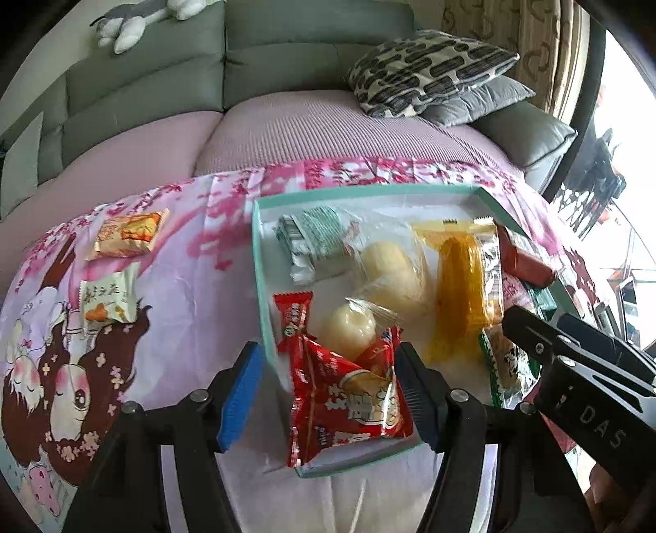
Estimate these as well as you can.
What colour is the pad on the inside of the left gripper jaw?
The pad is blue.

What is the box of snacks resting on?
It is resting on a surface covered with a pink, cartoon-printed cloth.

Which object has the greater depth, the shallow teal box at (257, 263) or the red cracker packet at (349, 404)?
shallow teal box

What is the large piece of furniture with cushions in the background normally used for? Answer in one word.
Sitting

